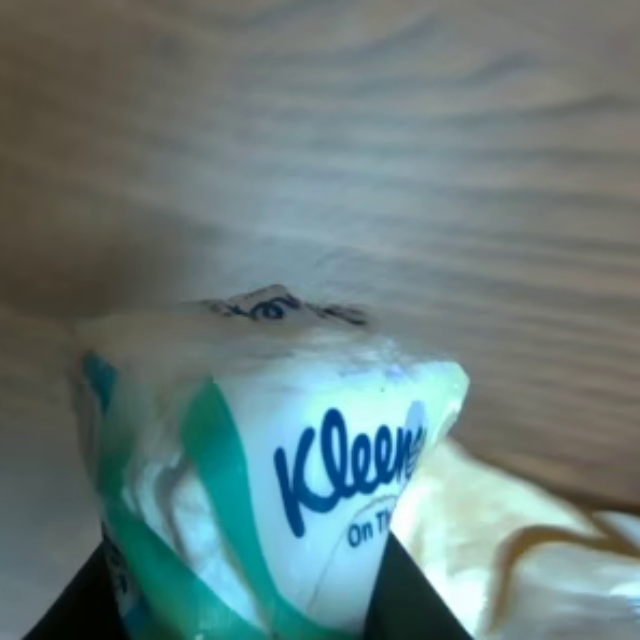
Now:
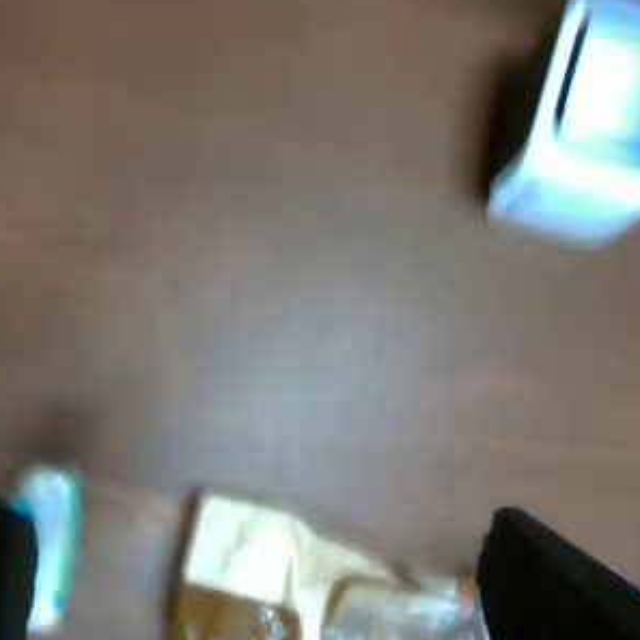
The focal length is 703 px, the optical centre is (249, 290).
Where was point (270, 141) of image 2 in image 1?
out of view
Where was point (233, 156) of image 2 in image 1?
out of view
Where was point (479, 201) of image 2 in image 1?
out of view
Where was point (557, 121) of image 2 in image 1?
out of view
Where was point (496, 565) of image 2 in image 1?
on the gripper
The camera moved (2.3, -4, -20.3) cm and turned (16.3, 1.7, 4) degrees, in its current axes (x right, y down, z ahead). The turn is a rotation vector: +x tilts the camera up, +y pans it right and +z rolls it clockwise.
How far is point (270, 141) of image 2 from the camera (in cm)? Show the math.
In image 1: out of view, so can't triangulate
Estimated depth ≈ 45.1 cm
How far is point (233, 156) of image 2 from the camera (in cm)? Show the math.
In image 1: out of view, so can't triangulate
Estimated depth ≈ 44.4 cm
